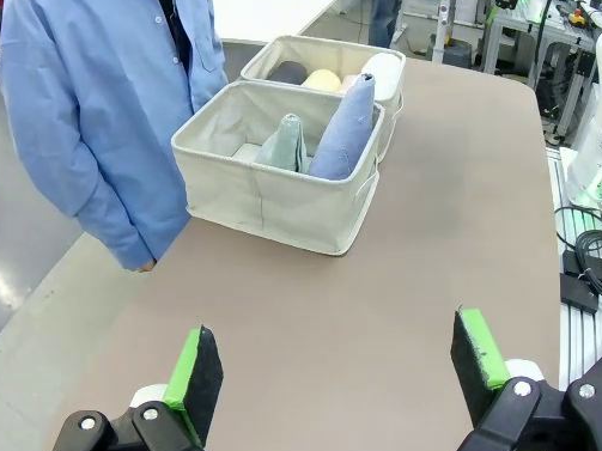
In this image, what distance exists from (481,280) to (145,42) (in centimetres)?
65.7

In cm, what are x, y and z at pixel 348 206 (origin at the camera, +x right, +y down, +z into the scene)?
(6.5, -2.6, 58.2)

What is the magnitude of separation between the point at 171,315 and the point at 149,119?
0.34m

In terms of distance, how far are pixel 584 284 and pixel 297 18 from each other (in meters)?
1.21

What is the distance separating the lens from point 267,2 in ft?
5.06

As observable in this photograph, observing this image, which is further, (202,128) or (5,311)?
(5,311)

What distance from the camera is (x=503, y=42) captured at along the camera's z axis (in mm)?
2730

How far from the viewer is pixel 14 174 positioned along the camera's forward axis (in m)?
2.25

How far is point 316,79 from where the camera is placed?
2.816ft

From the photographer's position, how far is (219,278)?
609 mm

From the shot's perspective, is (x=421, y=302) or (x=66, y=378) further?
(x=66, y=378)

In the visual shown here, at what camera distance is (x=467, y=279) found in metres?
0.60

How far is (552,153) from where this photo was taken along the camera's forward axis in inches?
41.55

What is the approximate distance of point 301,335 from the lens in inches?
21.47

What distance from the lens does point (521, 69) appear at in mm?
2694

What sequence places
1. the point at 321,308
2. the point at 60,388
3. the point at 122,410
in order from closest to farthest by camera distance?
1. the point at 122,410
2. the point at 321,308
3. the point at 60,388

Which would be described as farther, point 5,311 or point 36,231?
point 36,231

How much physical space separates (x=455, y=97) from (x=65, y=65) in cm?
83.6

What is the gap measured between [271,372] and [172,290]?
0.617 ft

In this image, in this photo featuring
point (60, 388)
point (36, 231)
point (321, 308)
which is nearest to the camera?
point (321, 308)

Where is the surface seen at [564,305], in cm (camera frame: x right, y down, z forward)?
(51.0, 16.0, 72.4)

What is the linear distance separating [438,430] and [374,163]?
0.41 m

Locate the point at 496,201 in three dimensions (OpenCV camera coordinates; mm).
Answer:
(345, -40, 714)
